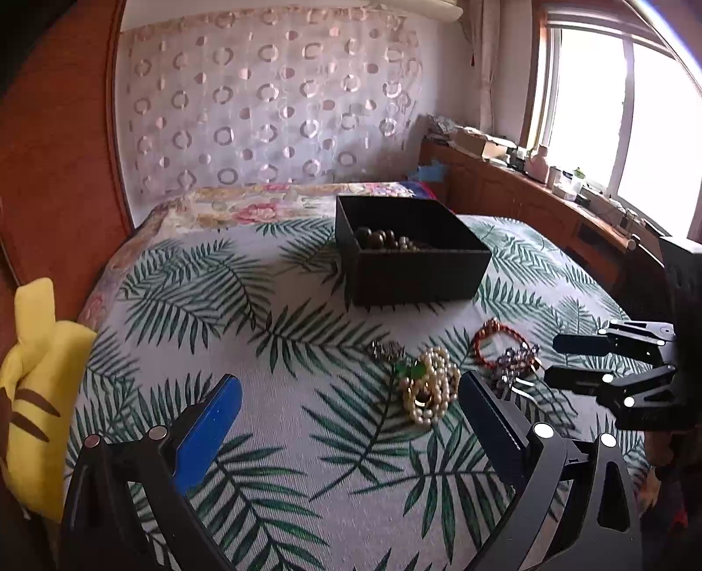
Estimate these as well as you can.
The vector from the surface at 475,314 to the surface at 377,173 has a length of 209.5 cm.
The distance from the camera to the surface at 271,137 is 165.5 cm.
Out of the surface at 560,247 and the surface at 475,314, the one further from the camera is the surface at 560,247.
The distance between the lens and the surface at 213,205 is 107.7 cm.
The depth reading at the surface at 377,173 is 204.8 cm.
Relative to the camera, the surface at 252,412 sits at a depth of 15.3 cm.
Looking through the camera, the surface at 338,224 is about 28.4 cm away.
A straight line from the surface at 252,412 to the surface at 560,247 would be 147.0 cm long.
